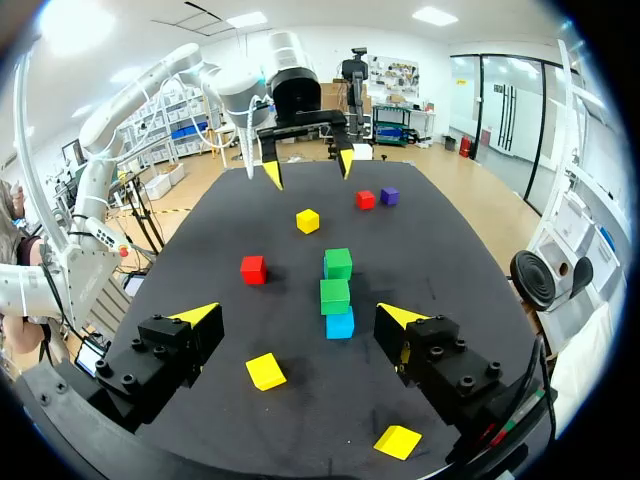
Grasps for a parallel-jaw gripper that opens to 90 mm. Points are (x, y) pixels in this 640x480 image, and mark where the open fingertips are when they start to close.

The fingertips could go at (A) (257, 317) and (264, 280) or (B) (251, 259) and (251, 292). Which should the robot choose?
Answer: B

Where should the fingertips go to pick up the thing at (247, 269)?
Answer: [[239, 274], [272, 273]]

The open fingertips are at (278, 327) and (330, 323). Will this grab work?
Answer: No

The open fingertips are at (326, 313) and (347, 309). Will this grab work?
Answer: No

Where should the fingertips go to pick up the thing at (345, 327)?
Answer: [[311, 313], [361, 309]]

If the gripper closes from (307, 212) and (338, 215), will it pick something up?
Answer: No

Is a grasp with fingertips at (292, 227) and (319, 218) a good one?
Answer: Yes

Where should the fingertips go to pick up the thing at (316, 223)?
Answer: [[291, 232], [323, 218]]

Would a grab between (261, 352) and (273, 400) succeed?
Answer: Yes

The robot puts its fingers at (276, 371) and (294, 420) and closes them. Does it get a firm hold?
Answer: No

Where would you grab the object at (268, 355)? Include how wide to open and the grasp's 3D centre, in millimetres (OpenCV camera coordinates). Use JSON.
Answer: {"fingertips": [[247, 382], [290, 366]], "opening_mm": 52, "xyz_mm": [-40, 154, 189]}

